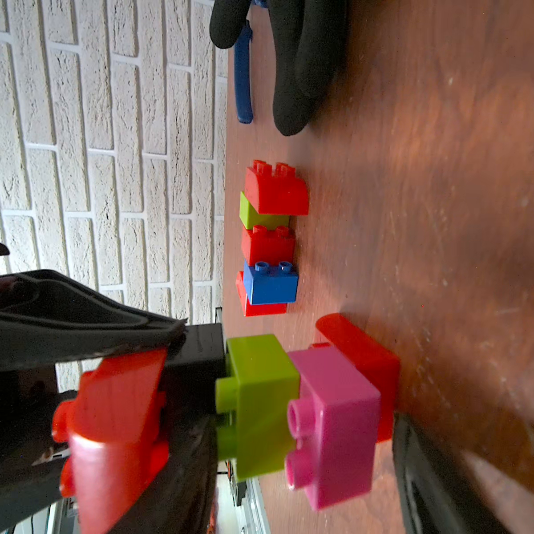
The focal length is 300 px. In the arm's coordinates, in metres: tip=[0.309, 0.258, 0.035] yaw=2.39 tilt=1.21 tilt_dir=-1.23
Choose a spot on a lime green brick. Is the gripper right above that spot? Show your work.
Lime green brick: at (262, 406)
Going straight down, the gripper lands at: (310, 433)
Error right in the image ≈ -0.003 m
Error up in the image ≈ 0.009 m
Image right, in the arm's axes = (cos(yaw), sin(yaw)) = (cos(2.39), sin(2.39)) = (-0.731, 0.683)
Image up, in the arm's axes = (-sin(yaw), cos(yaw)) = (-0.683, -0.731)
Move = error right × image right + error up × image up = -0.003 × (-0.731, 0.683) + 0.009 × (-0.683, -0.731) = (-0.004, -0.009) m
New position = tip + move = (0.309, 0.258) + (-0.004, -0.009) = (0.305, 0.249) m
Distance to move = √((-0.004)² + (-0.009)²) = 0.010 m
Lined up (within 0.02 m)? 0.010 < 0.02, so yes
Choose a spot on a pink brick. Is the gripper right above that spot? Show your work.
Pink brick: at (335, 425)
Going straight down, the gripper lands at: (310, 433)
Error right in the image ≈ 0.014 m
Error up in the image ≈ 0.009 m
Image right, in the arm's axes = (cos(yaw), sin(yaw)) = (cos(2.39), sin(2.39)) = (-0.731, 0.683)
Image up, in the arm's axes = (-sin(yaw), cos(yaw)) = (-0.683, -0.731)
Move = error right × image right + error up × image up = 0.014 × (-0.731, 0.683) + 0.009 × (-0.683, -0.731) = (-0.016, 0.003) m
New position = tip + move = (0.309, 0.258) + (-0.016, 0.003) = (0.293, 0.261) m
Distance to move = √((-0.016)² + 0.003²) = 0.016 m
Lined up (within 0.02 m)? 0.016 < 0.02, so yes
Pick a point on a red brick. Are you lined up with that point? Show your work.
Red brick: at (362, 356)
Going straight down, the gripper lands at: (310, 433)
Error right in the image ≈ -0.007 m, after correcting for the viewing angle (in raw pixels, the point is right of the landing spot)
Error up in the image ≈ 0.018 m
Image right, in the arm's axes = (cos(yaw), sin(yaw)) = (cos(2.39), sin(2.39)) = (-0.731, 0.683)
Image up, in the arm's axes = (-sin(yaw), cos(yaw)) = (-0.683, -0.731)
Move = error right × image right + error up × image up = -0.007 × (-0.731, 0.683) + 0.018 × (-0.683, -0.731) = (-0.007, -0.018) m
New position = tip + move = (0.309, 0.258) + (-0.007, -0.018) = (0.302, 0.240) m
Distance to move = √((-0.007)² + (-0.018)²) = 0.019 m
Lined up (within 0.02 m)? 0.019 < 0.02, so yes
